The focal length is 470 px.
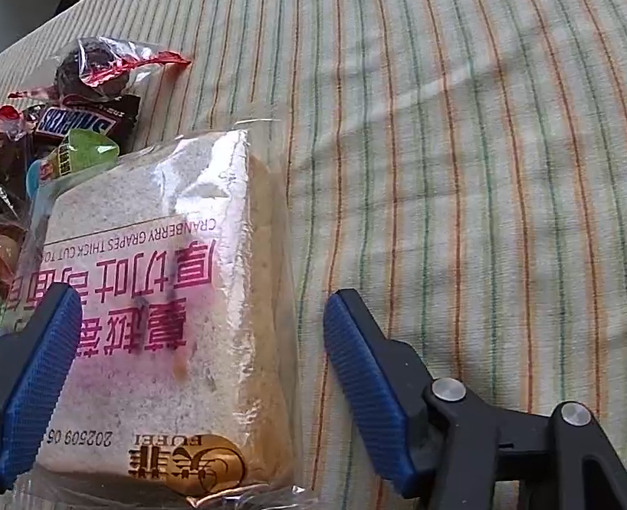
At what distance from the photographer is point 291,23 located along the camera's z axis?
0.577ft

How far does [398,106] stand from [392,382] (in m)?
0.087

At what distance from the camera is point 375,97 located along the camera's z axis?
0.146 metres

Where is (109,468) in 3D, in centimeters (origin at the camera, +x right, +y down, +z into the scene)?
(-4.5, 5.4, 9.8)

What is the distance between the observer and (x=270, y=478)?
9.8cm

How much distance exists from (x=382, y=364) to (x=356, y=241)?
0.159ft

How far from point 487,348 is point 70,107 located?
209 mm

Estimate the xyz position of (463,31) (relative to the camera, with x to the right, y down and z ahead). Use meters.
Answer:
(0.053, -0.069, 0.137)

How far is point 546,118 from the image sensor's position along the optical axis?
11.7cm

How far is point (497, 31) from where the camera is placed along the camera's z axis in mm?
131

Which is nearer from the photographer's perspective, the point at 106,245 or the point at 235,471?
the point at 235,471

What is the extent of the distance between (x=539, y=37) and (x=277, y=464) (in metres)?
0.137

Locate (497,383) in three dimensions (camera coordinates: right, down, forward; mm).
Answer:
(45, 31, 103)

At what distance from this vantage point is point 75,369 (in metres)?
0.113

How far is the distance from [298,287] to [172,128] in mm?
99

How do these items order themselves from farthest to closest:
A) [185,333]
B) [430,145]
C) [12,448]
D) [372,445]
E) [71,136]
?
[71,136] > [430,145] > [185,333] > [372,445] > [12,448]

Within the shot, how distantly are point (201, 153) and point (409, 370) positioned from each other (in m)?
0.082

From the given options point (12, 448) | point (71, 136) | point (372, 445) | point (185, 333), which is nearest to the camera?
point (12, 448)

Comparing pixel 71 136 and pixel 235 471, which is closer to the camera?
pixel 235 471

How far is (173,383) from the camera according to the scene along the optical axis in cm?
10.5

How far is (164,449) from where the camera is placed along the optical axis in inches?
3.86

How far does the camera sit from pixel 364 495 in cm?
10.9

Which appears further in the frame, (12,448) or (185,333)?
(185,333)
